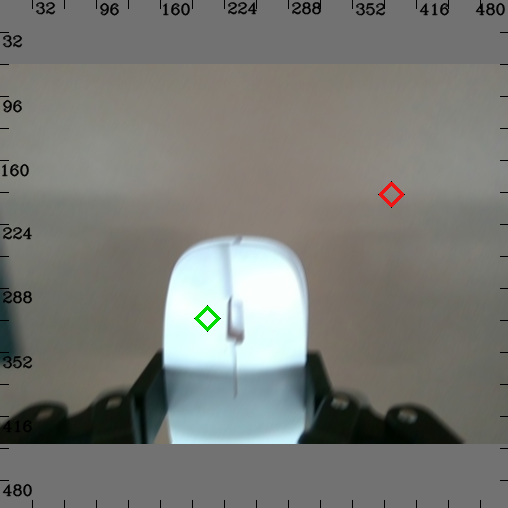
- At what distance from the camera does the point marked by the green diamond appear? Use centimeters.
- 14.1 centimeters
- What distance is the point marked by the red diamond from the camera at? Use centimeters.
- 28.1 centimeters
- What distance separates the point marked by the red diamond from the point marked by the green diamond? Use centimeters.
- 20.3 centimeters
